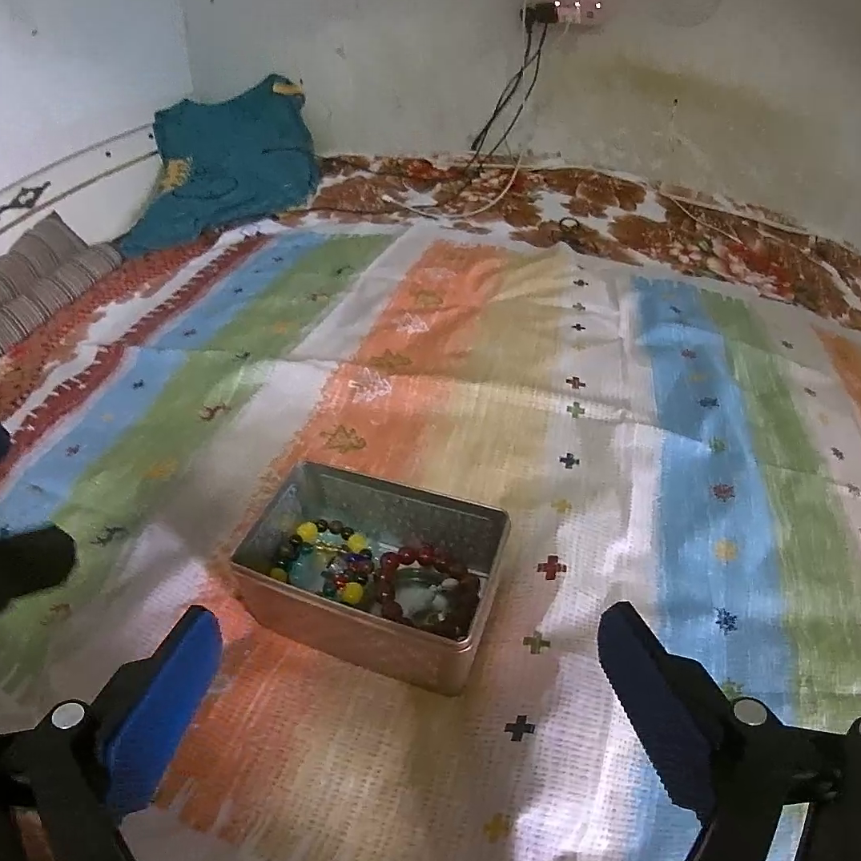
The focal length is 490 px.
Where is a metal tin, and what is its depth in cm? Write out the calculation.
Position in the image: (399, 515)
Edge pixels: (336, 657), (394, 483)
Span in pixels = √((394 − 336)² + (657 − 483)²) = 183 px
Actual span ≈ 11.1 cm
Depth = focal length × actual span / span in pixels = 490 × 11.1 / 183 = 29.7 cm
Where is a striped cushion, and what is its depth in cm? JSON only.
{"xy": [7, 327], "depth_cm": 57.3}
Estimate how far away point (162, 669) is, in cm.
8.2
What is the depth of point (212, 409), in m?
0.449
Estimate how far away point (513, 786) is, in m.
0.216
